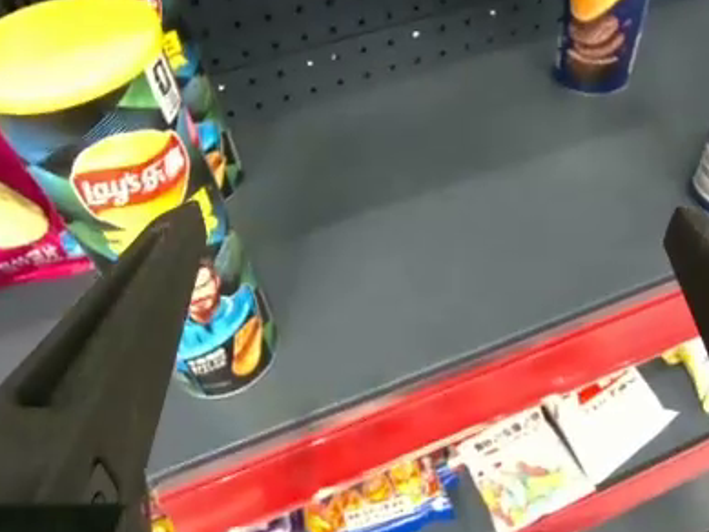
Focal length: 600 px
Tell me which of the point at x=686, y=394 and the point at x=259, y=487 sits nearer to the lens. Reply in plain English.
The point at x=259, y=487, by the look of it.
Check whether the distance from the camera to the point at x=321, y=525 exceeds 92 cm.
No.
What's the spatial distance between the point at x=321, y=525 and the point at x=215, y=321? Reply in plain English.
~43.1 cm
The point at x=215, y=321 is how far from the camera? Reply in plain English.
30.4 cm.
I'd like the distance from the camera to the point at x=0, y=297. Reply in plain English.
It's 42.4 cm away.
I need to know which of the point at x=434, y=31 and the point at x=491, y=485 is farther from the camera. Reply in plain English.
That would be the point at x=491, y=485.
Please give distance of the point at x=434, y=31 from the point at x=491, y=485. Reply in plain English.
About 48.8 cm, straight-line.
